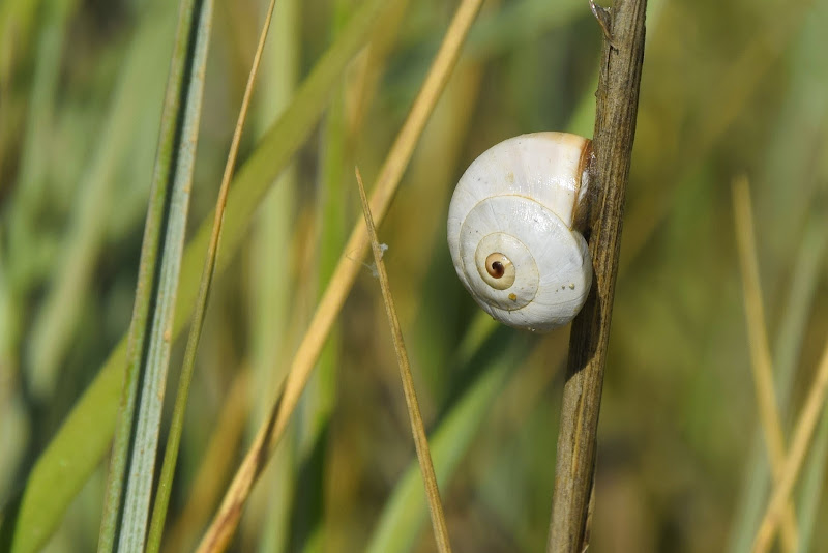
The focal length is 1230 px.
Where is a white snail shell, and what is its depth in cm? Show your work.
Position in the image: (525, 230)
Endpoints: (521, 327), (527, 135)
Size in the image = √((527 - 521)² + (327 - 135)²) = 192 px
Real size ≈ 1.5 cm
Distance from the camera = focal length · real size / size in the image = 1230 · 1.5 / 192 = 9.6 cm
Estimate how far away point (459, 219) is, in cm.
9.8
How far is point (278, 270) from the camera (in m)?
0.124
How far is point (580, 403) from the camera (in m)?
0.086
